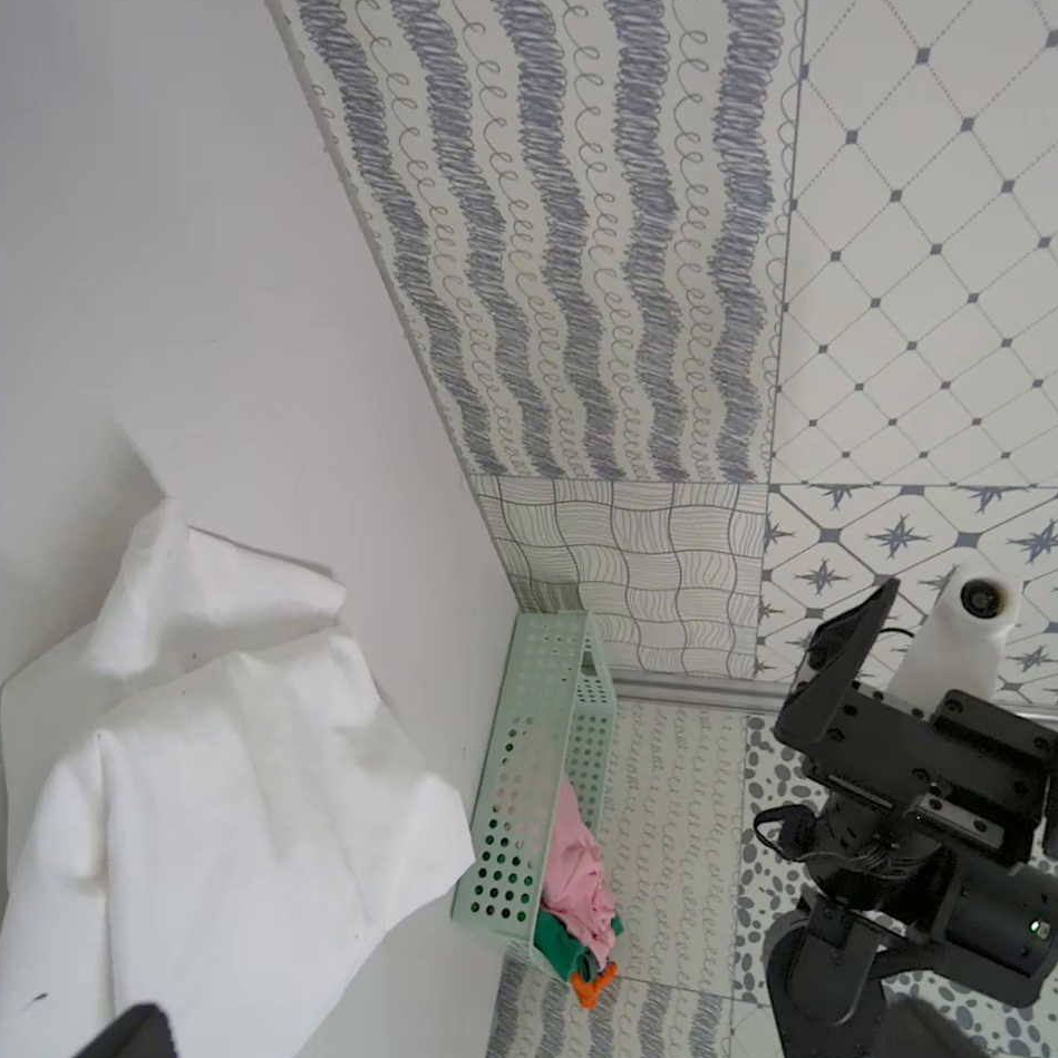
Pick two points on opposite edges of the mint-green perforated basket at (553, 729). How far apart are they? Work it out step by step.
Actual size ≈ 32.1 cm
Opposite edges: (507, 947), (582, 613)
Size in pixels = √((582 - 507)² + (947 - 613)²) = 342 px
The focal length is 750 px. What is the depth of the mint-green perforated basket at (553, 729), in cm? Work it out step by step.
Depth = focal length × actual size / size in pixels = 750 × 32.1 / 342 = 70.4 cm
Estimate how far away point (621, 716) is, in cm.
100.0
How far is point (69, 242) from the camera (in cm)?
27.7
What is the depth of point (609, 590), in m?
0.833
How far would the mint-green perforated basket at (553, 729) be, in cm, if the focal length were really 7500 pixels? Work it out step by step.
Depth = focal length × actual size / size in pixels = 7500 × 32.1 / 342 = 703.9 cm
